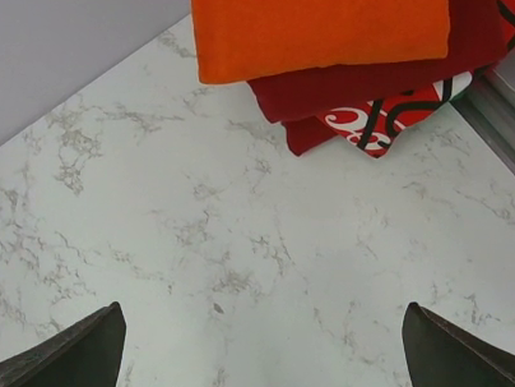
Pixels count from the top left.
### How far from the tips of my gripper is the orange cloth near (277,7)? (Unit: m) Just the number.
0.256

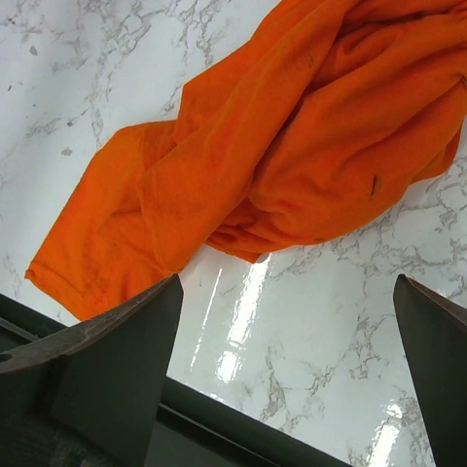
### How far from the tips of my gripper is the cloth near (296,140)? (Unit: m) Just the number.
0.094

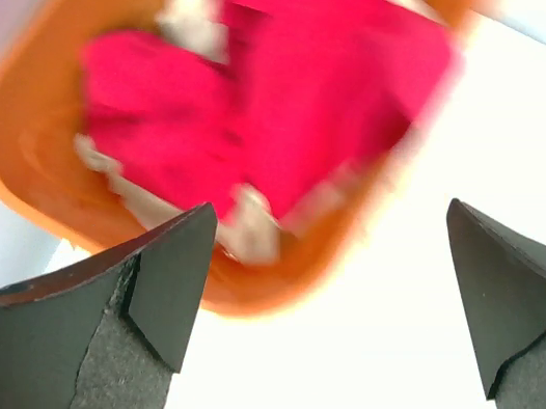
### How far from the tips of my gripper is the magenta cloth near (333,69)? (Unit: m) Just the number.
0.204

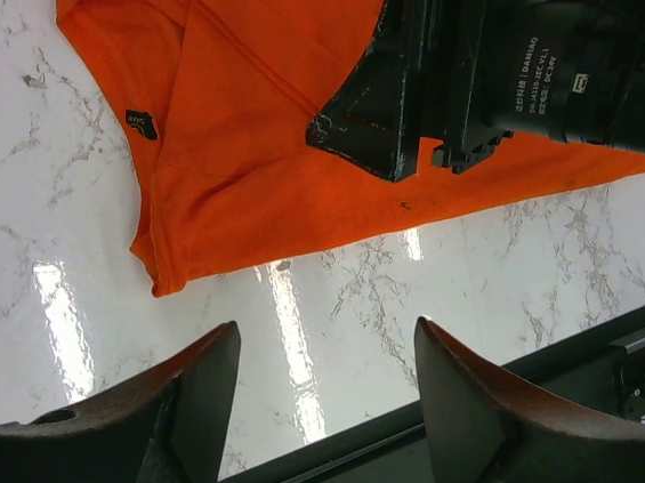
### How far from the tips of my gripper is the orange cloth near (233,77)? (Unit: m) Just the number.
0.226

